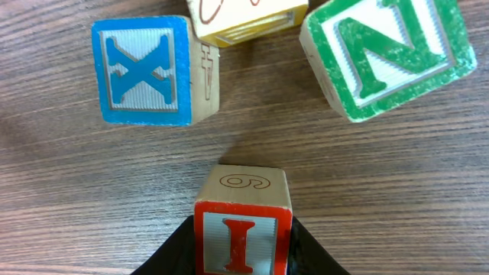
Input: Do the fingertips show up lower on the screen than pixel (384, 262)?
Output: No.
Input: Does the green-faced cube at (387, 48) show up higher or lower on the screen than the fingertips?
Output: The green-faced cube at (387, 48) is higher in the photo.
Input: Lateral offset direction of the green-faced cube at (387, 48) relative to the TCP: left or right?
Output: Confirmed: right.
